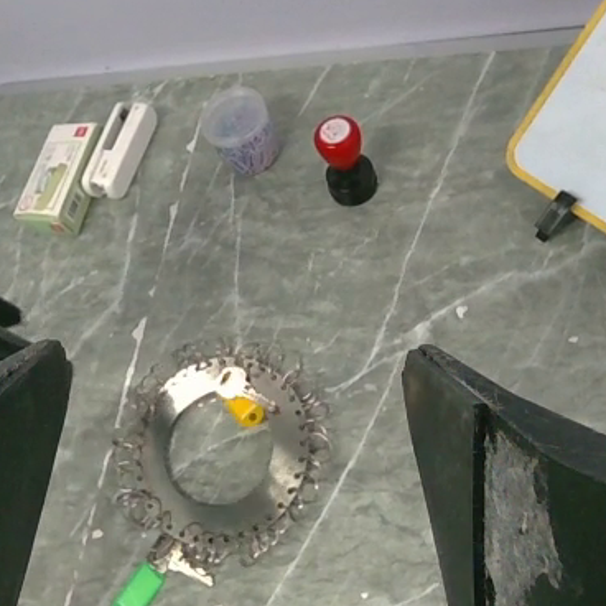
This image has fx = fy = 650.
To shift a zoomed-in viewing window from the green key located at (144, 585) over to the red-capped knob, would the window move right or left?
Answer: right
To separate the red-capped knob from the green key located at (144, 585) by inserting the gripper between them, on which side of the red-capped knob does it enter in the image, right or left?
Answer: left
